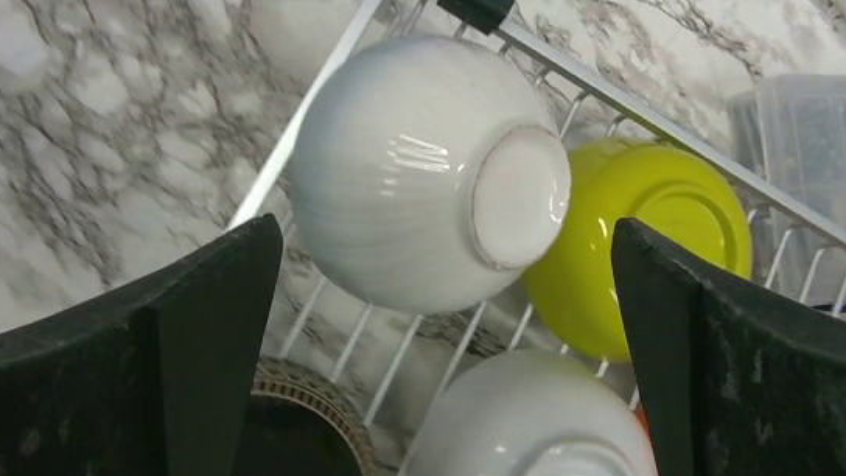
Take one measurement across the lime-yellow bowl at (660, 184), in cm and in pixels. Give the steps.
True span ~ 10.4 cm
Edges: (533, 301), (719, 173)
Apparent span = sqrt((719 - 533)**2 + (301 - 173)**2) = 226 px
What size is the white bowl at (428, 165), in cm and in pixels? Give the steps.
True span ~ 10.3 cm
Edges: (297, 224), (553, 124)
Apparent span = sqrt((553 - 297)**2 + (224 - 124)**2) = 275 px
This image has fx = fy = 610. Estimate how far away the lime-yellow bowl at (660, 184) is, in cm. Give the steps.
Distance from the camera = focal length * true span / apparent span = 610 * 10.4 / 226 = 28.1 cm
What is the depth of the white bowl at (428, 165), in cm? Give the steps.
Distance from the camera = focal length * true span / apparent span = 610 * 10.3 / 275 = 22.8 cm
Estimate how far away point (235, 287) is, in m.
0.123
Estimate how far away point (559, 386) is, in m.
0.257
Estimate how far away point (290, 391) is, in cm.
23.8
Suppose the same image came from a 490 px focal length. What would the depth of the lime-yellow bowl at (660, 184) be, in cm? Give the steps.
Distance from the camera = focal length * true span / apparent span = 490 * 10.4 / 226 = 22.5 cm
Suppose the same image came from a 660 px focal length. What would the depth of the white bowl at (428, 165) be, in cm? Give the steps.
Distance from the camera = focal length * true span / apparent span = 660 * 10.3 / 275 = 24.7 cm
